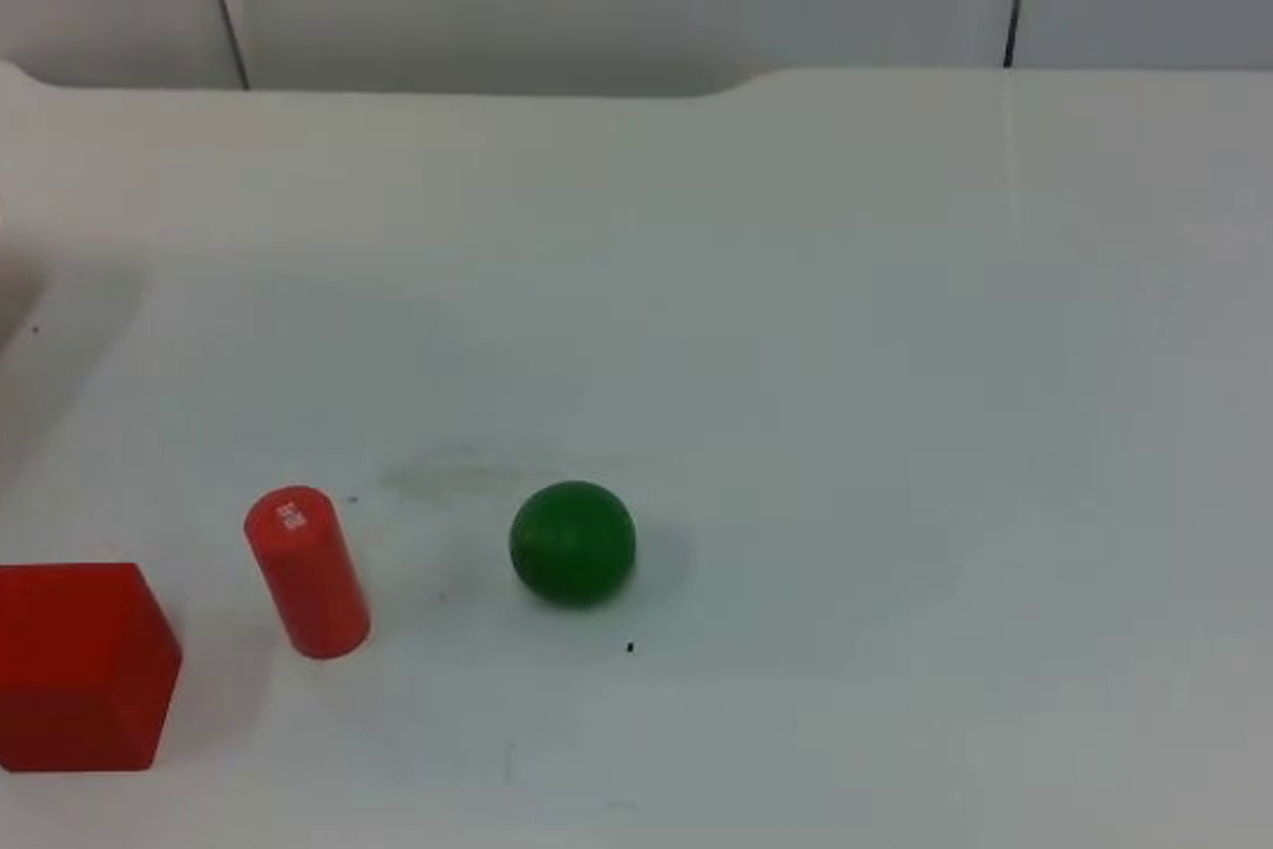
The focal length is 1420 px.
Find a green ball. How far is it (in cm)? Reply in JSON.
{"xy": [570, 528], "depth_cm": 49.1}
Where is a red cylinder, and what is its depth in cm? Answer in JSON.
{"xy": [296, 533], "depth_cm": 46.2}
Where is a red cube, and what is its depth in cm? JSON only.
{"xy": [66, 662], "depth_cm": 44.2}
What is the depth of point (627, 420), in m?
0.576
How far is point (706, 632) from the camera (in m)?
0.503
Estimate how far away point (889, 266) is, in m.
0.633
